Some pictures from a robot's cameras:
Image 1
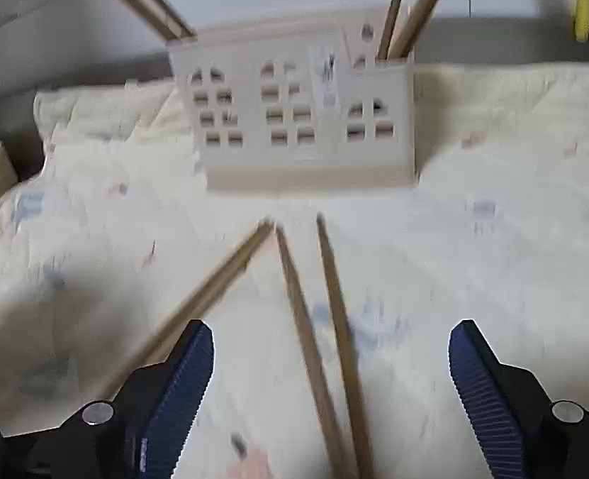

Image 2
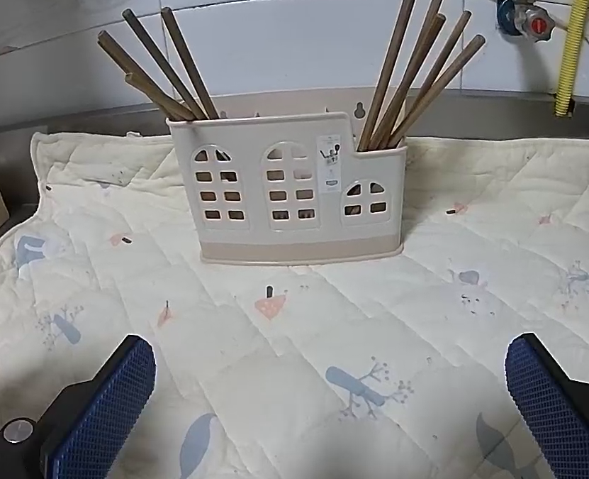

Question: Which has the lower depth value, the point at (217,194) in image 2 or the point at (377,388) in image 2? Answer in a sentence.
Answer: Pretty sure it's the point at (377,388) in image 2.

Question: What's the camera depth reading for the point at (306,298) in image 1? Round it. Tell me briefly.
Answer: Roughly 27 cm.

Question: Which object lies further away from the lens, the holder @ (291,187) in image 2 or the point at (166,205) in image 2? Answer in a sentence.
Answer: The farther one is the point at (166,205) in image 2.

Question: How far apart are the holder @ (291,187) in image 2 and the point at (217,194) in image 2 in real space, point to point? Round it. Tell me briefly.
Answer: Roughly 6 cm in a straight line.

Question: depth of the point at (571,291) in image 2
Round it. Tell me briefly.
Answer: Maybe 32 cm.

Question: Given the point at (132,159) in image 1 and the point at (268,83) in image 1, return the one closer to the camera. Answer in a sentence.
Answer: The point at (268,83) in image 1 is in front.

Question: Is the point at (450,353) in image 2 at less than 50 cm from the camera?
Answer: Yes

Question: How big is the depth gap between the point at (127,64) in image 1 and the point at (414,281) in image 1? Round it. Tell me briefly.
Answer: Just about 18 cm.

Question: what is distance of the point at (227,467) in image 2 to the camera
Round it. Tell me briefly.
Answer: About 24 cm.

